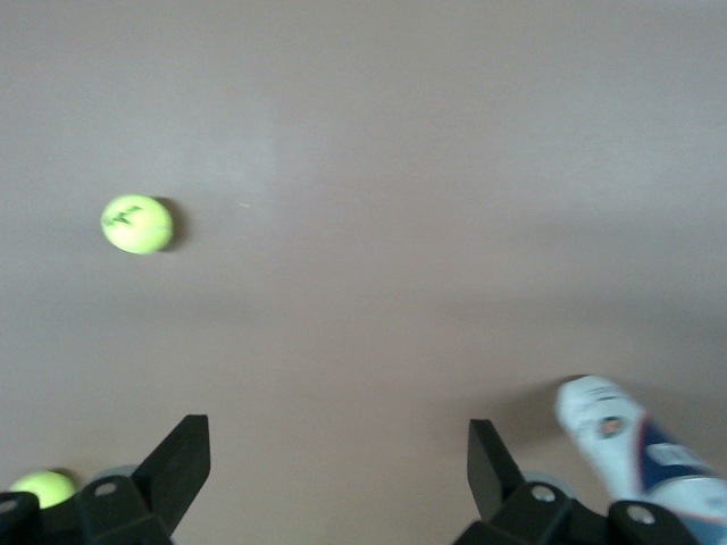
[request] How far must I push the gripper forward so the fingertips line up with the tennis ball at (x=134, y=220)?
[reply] about 13.1 inches
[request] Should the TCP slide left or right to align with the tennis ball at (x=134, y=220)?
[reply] left
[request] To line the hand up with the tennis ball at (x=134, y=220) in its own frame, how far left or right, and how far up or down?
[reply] left by 9.8 inches, up by 3.8 inches
